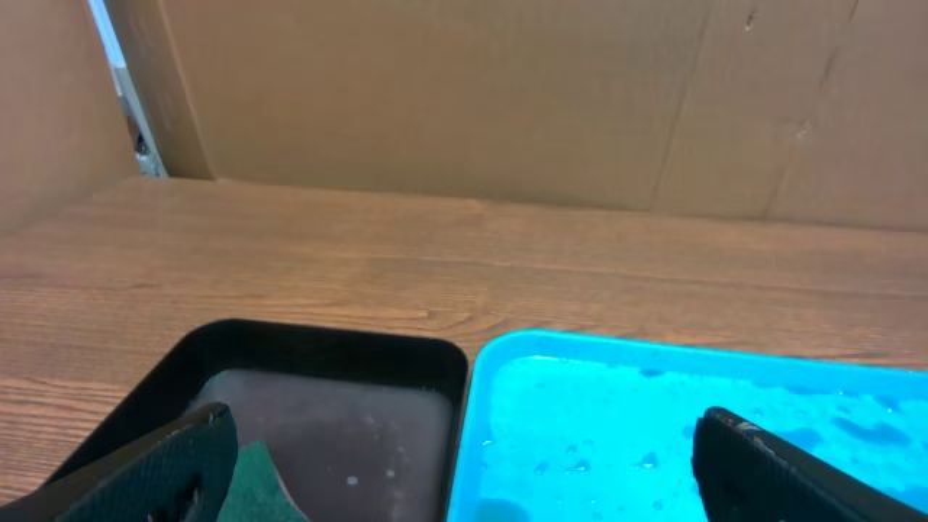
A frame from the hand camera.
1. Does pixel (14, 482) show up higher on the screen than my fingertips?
no
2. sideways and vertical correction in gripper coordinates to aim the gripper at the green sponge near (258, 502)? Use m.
0.096m to the left, then 0.125m down
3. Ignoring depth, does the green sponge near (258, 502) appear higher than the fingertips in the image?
no
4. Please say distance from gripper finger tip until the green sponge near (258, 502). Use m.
about 0.175m
